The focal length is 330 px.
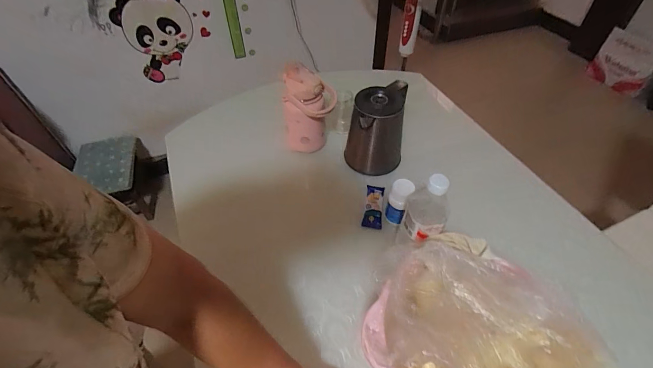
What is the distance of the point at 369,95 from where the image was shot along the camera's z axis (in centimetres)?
77.8

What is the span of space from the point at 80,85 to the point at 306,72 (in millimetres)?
1237

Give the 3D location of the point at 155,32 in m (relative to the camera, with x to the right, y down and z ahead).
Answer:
(-0.708, -0.626, 1.375)

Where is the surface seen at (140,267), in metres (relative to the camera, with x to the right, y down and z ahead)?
(-0.167, 0.075, 0.297)

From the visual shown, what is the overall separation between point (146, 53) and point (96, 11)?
22.0 centimetres

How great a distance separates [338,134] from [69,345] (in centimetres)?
78.9

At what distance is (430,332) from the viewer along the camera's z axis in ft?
1.354

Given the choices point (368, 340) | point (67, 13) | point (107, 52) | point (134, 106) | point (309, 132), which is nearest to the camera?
point (368, 340)

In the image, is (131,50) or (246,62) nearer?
(131,50)

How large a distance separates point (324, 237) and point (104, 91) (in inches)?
49.85

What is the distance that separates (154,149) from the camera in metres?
1.730

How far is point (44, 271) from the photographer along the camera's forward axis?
0.685 feet

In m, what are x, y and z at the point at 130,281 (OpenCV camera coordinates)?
(-0.172, 0.086, 0.290)

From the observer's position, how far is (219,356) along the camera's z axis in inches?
14.75

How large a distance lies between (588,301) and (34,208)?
867 millimetres

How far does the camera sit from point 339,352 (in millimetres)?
567

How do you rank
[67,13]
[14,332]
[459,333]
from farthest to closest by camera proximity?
[67,13]
[459,333]
[14,332]

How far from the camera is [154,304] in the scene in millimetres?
356

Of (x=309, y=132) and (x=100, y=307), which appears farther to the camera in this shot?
(x=309, y=132)

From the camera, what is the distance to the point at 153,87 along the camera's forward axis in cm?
153.3

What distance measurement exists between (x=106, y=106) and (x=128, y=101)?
0.100 m

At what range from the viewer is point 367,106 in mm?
758

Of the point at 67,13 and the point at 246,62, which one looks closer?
the point at 67,13
